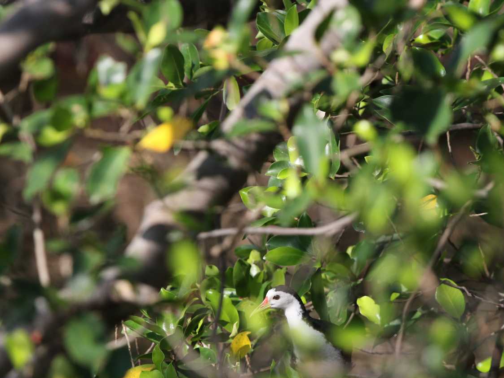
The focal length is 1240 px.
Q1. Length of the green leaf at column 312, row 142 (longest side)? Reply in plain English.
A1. The length of the green leaf at column 312, row 142 is about 0.3ft.

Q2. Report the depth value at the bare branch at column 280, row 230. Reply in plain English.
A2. The scene depth at the bare branch at column 280, row 230 is 5.8ft.

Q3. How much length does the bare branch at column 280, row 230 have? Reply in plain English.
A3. In real life, the bare branch at column 280, row 230 is about 0.7ft long.

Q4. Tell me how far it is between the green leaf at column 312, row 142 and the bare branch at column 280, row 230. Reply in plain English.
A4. As the crow flies, the green leaf at column 312, row 142 to the bare branch at column 280, row 230 is 0.4ft.

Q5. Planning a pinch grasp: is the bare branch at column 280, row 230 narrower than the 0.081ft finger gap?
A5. yes

